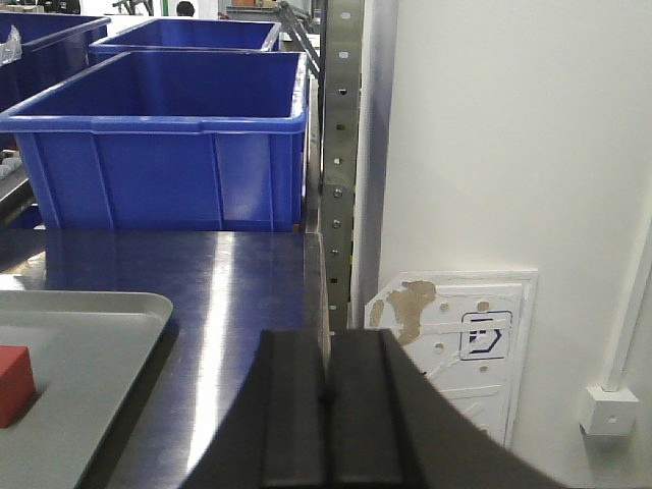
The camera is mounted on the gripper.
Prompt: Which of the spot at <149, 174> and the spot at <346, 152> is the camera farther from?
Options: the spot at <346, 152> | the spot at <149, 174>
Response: the spot at <346, 152>

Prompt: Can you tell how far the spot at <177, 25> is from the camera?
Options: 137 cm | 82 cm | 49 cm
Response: 137 cm

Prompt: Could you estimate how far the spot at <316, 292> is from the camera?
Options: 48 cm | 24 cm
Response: 48 cm

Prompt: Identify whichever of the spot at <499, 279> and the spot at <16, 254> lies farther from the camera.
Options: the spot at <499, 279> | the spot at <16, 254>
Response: the spot at <499, 279>

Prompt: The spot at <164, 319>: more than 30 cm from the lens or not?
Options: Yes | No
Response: Yes

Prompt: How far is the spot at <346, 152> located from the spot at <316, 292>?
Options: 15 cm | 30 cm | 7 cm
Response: 30 cm

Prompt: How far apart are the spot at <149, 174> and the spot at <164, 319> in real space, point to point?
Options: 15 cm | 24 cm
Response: 24 cm

